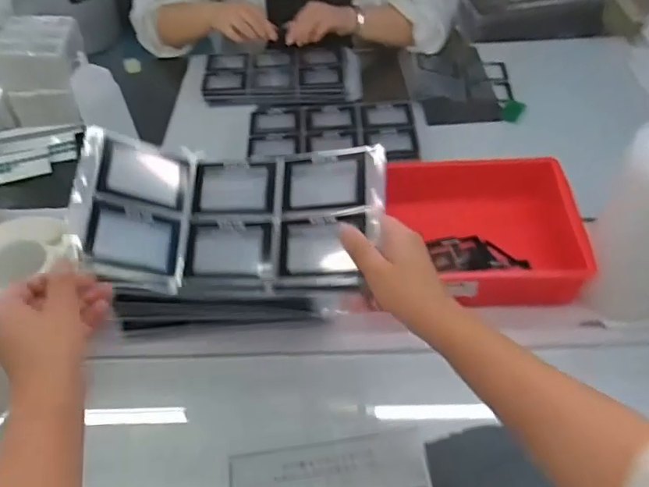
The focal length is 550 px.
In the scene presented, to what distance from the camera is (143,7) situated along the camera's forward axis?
112.6cm

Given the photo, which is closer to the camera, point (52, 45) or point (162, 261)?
point (162, 261)

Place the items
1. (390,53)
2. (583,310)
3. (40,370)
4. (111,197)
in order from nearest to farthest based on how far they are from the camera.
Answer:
(40,370) → (111,197) → (583,310) → (390,53)

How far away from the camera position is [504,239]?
79.2 centimetres

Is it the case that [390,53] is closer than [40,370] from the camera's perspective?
No

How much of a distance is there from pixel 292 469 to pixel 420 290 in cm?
27.9

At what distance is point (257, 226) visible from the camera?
0.54m

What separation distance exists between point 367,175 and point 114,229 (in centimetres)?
24.6

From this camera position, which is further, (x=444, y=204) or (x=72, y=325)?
(x=444, y=204)

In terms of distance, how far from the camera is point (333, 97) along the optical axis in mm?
1040

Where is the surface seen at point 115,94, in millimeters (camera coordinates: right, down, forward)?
(-305, -218, 797)

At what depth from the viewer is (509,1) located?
1521 mm

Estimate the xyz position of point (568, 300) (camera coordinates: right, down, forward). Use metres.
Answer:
(0.320, 0.075, 0.719)

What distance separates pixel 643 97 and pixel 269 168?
75.1cm

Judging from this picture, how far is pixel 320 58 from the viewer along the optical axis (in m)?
1.10

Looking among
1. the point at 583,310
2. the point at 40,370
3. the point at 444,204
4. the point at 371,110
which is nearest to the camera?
the point at 40,370

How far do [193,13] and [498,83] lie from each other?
0.61 m

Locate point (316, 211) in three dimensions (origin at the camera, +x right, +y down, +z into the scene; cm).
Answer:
(-0.8, -3.1, 53.9)

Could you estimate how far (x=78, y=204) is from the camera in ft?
1.66

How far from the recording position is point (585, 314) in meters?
0.73

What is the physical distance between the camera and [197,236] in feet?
1.78

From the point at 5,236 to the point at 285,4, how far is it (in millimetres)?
745

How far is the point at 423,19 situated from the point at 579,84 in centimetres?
33.9
